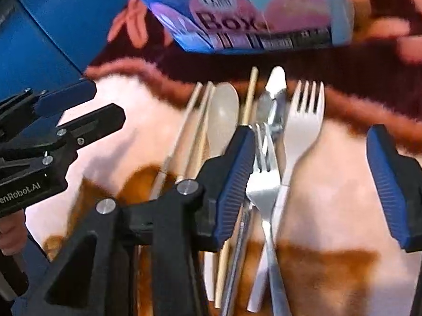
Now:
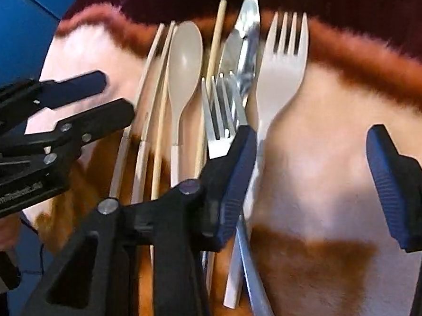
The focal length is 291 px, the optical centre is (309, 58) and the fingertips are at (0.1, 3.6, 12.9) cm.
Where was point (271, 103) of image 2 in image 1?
[295, 148]
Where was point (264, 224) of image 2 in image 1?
[288, 241]
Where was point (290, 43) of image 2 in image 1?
[310, 104]
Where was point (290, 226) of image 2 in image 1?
[309, 240]
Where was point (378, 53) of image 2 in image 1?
[377, 111]
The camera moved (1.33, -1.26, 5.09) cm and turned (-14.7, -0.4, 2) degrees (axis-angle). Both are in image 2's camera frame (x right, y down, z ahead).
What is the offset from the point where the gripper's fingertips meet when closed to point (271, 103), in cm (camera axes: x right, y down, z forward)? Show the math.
Match in image 1: (295, 148)
Lens distortion: too large to triangulate
Depth by eye ≈ 15.0 cm
Right of the camera = (x − centre x) × depth / focal length = (271 − 309) × 15.0 / 291 = -2.0 cm
Down from the camera = (y − centre y) × depth / focal length = (103 − 58) × 15.0 / 291 = 2.3 cm
From the fingertips = (right, down, depth) − fingertips = (-2.0, 2.3, 15.0) − (0.1, 3.6, 12.9) = (-2.1, -1.3, 2.1) cm
Between the fingers? no
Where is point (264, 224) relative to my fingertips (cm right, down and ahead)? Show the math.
Match in image 1: (288, 241)
Lens distortion: too large to triangulate
Depth by eye ≈ 12.5 cm
Right of the camera ≈ -2.2 cm
Down from the camera ≈ 8.2 cm
From the fingertips = (right, down, depth) − fingertips = (-2.2, 8.2, 12.5) − (0.1, 3.6, 12.9) = (-2.3, 4.6, -0.4) cm
Between the fingers? no
